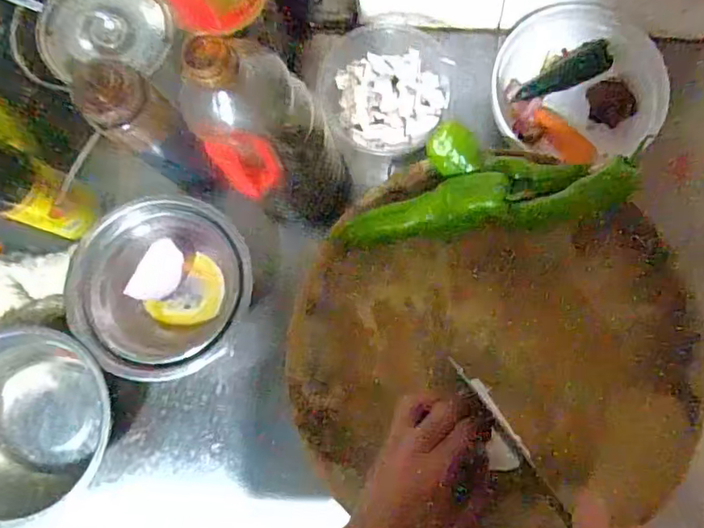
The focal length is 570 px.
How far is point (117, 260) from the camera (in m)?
0.549
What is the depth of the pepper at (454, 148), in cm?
52.3
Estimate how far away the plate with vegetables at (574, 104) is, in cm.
62.3
